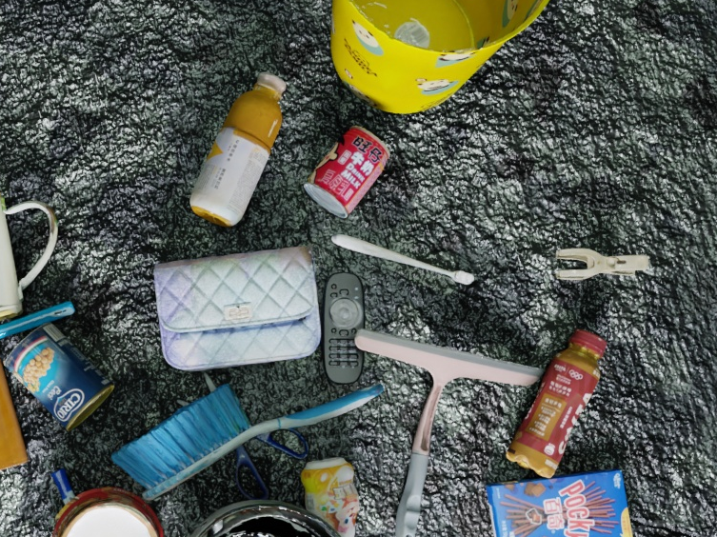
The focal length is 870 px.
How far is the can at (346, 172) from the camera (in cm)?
105.5
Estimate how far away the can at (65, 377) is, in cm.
102.9
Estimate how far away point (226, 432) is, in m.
0.995
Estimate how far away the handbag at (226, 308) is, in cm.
103.5
